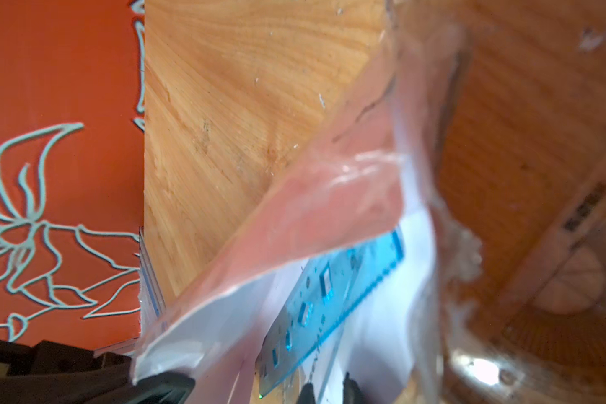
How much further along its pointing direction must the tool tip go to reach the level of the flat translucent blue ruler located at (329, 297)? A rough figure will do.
2 centimetres
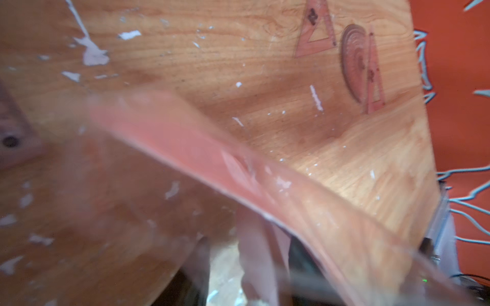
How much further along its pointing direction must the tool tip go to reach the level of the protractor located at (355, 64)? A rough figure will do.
19 centimetres
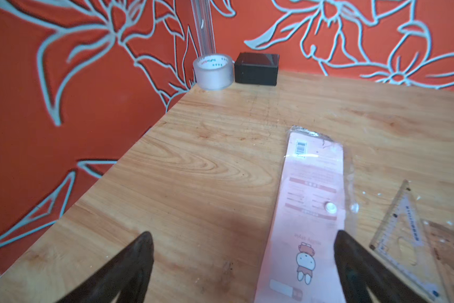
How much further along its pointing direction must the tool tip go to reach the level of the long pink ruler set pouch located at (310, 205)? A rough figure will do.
10 centimetres
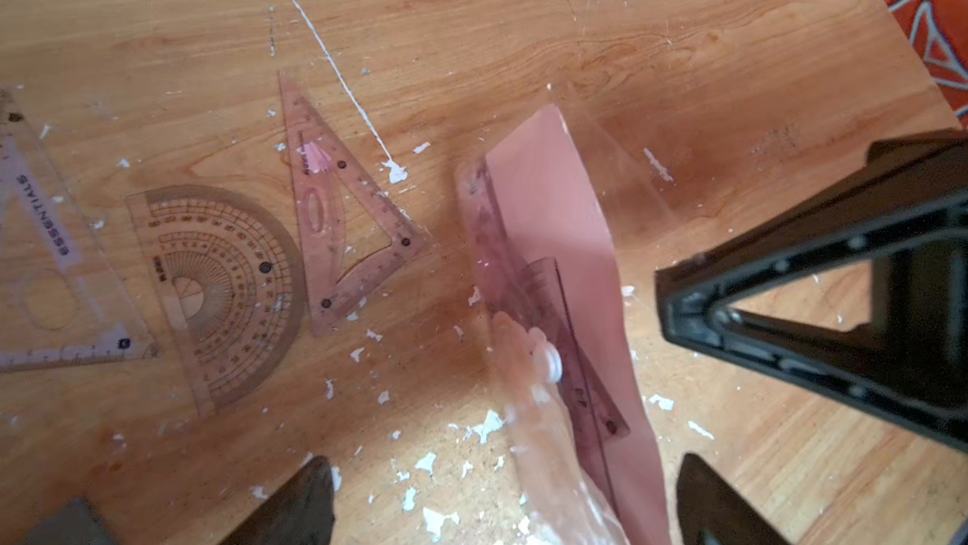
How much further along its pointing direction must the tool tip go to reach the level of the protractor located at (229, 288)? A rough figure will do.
9 centimetres
